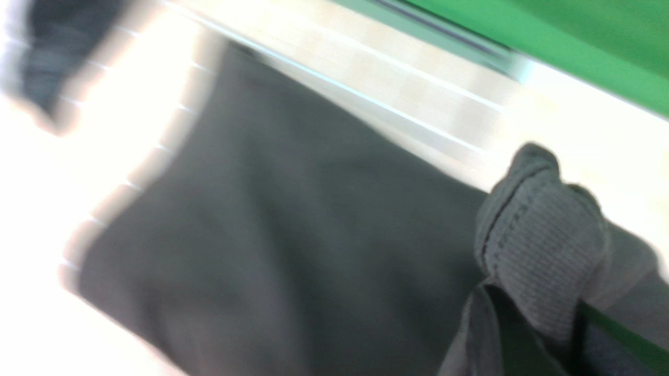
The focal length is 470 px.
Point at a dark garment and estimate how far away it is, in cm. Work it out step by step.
Position in the image: (68, 22)
Opposite edges: (28, 18), (86, 57)
Apparent span = √((86 - 28)² + (57 - 18)²) = 70 px
True span ≈ 6.0 cm
Distance = focal length × true span / apparent span = 470 × 6.0 / 70 = 40.3 cm
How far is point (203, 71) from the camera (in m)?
0.390
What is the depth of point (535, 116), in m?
0.354
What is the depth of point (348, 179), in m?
0.354
